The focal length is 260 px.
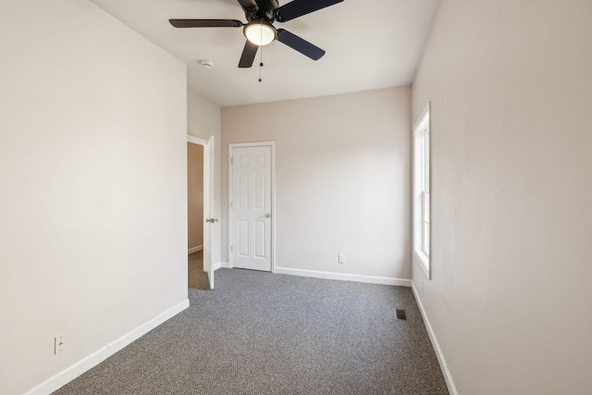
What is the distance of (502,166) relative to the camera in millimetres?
1022

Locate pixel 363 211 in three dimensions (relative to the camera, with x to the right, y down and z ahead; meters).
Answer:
(0.96, 0.20, 3.62)

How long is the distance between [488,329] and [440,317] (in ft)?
2.93

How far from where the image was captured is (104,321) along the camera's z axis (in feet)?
6.59

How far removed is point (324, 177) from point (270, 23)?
2257 millimetres

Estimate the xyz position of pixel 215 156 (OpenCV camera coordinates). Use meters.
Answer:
(-1.30, -0.66, 4.15)

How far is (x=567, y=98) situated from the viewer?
0.67 metres

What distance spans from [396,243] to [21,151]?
146 inches

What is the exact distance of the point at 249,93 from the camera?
367 centimetres

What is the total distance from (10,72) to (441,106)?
2.76m

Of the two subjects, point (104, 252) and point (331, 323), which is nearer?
point (104, 252)

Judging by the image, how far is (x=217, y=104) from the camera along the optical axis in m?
4.11

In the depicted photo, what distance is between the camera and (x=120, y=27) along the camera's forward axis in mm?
2100

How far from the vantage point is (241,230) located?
424 centimetres

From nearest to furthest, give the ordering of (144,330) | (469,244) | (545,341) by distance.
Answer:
(545,341), (469,244), (144,330)

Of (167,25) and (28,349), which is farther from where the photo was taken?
(167,25)

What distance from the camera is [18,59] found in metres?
1.50

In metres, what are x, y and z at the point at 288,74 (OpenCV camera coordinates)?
(-0.09, -1.47, 3.05)

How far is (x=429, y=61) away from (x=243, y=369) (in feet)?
9.74

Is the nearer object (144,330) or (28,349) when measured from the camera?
(28,349)

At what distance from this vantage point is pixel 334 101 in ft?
12.2

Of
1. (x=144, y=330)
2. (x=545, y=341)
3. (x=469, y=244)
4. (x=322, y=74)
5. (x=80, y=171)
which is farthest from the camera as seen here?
(x=322, y=74)

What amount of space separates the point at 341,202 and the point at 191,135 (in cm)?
233
